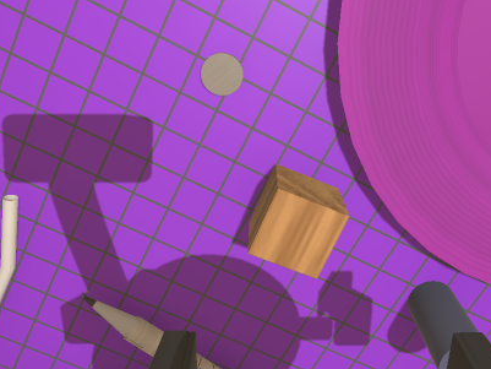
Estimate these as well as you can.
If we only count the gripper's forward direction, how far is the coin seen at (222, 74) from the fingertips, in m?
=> 0.093
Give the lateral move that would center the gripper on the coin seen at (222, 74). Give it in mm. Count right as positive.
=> -35
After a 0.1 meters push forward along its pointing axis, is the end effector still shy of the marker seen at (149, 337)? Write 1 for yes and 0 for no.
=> 0
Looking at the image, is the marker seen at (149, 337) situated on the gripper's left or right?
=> left
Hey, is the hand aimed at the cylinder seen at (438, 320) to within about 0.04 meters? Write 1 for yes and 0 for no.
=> 0
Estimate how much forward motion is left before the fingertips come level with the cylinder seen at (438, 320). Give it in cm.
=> 6.3
